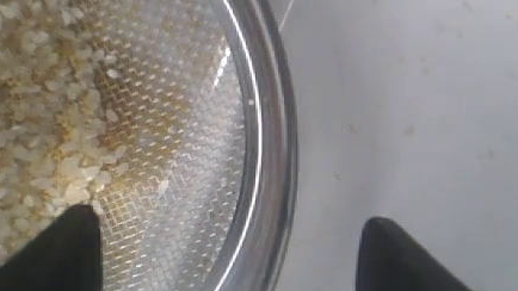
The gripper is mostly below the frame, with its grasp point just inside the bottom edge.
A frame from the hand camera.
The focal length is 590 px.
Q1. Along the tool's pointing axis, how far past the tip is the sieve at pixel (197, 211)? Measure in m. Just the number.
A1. 0.081

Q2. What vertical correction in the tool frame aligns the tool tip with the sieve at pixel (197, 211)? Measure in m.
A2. down 0.028

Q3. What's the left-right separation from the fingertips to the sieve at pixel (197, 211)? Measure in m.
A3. left 0.012

